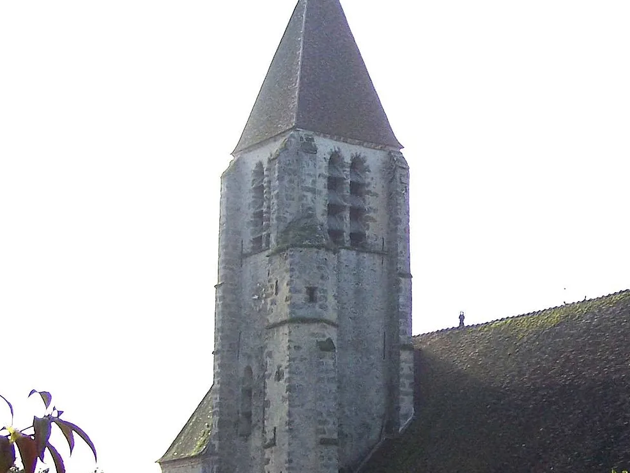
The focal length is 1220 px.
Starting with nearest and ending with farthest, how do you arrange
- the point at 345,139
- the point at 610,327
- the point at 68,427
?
the point at 68,427
the point at 610,327
the point at 345,139

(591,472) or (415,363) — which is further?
(415,363)

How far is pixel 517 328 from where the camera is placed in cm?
3594

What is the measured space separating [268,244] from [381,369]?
5086 mm

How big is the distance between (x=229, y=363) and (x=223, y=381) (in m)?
0.61

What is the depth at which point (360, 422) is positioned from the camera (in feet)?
117

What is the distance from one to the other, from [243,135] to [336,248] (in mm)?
5696

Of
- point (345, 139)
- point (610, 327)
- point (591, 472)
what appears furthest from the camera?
point (345, 139)

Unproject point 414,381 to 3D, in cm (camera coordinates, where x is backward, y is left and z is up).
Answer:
(-3716, -304, -447)

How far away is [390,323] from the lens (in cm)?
3677

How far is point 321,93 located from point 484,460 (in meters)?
13.5

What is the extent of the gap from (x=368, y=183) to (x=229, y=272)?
5122 millimetres

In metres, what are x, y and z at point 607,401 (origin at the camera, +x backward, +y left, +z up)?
(-28.53, -7.01, -3.93)

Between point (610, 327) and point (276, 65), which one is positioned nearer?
point (610, 327)

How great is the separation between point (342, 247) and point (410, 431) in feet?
19.5

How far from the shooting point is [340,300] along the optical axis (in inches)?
1432

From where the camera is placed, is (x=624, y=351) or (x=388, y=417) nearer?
(x=624, y=351)

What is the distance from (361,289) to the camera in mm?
36867

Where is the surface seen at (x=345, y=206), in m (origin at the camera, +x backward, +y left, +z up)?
(-37.27, -0.95, 0.92)

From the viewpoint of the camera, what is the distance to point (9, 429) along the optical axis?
2712 mm

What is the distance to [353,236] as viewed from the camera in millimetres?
37442

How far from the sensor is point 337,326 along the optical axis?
3567cm

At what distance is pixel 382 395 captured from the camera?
1432 inches
